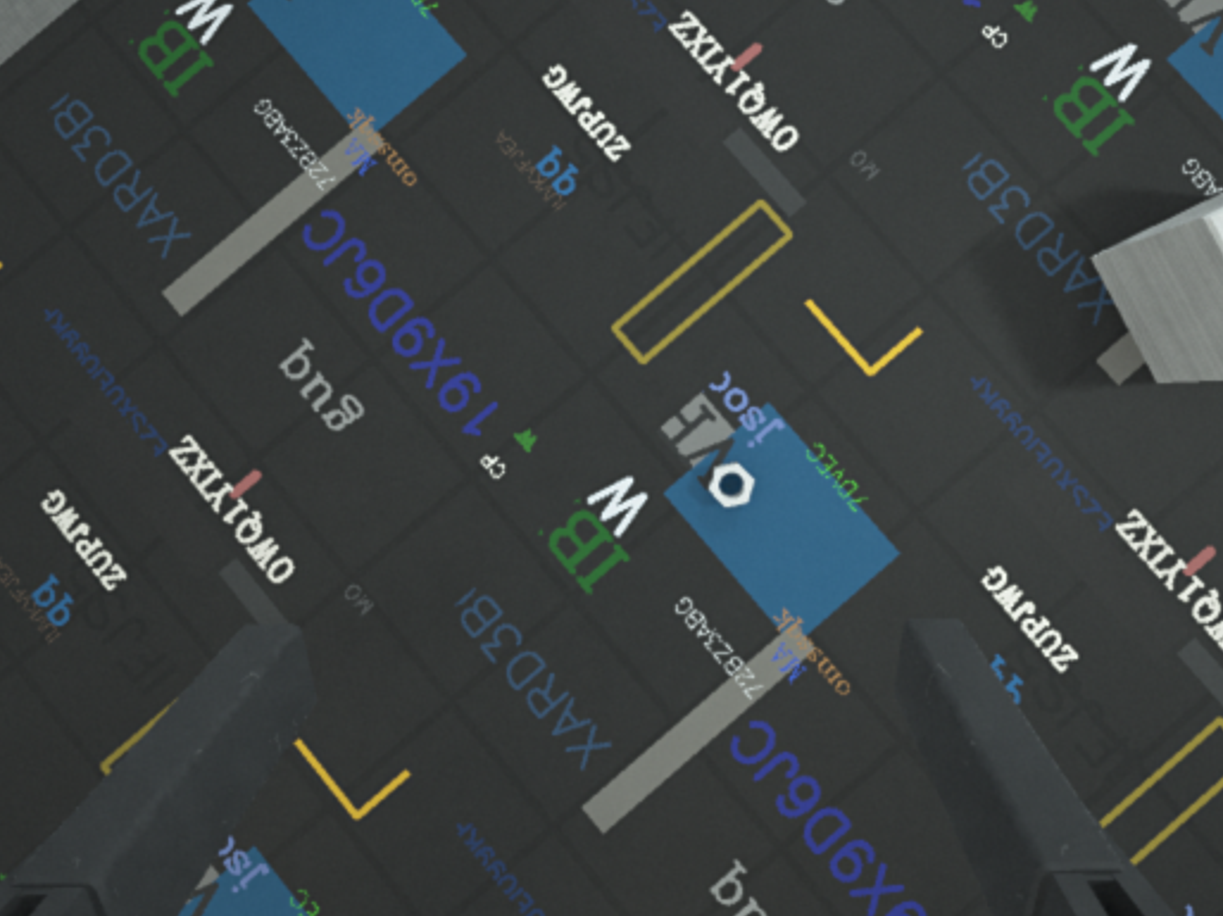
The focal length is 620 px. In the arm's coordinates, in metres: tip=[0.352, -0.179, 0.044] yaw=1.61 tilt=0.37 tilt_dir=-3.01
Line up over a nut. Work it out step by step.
Nut: at (731, 498)
Spot straight below the gripper: (642, 538)
Error right in the picture: about 0.030 m
Error up in the picture: about 0.014 m
Picture right, in the arm's axes = (cos(yaw), sin(yaw)) = (cos(1.61), sin(1.61)) = (-0.039, 0.999)
Picture up, in the arm's axes = (-sin(yaw), cos(yaw)) = (-0.999, -0.039)
Move = error right * picture right + error up * picture up = 0.030 * (-0.039, 0.999) + 0.014 * (-0.999, -0.039) = (-0.015, 0.029) m
Goal = tip + move = (0.352, -0.179) + (-0.015, 0.029) = (0.337, -0.150) m
Length of the move = sqrt((-0.015)^2 + 0.029^2) = 0.033 m
Lined up already (within 0.02 m)? 0.033 >= 0.02, so no
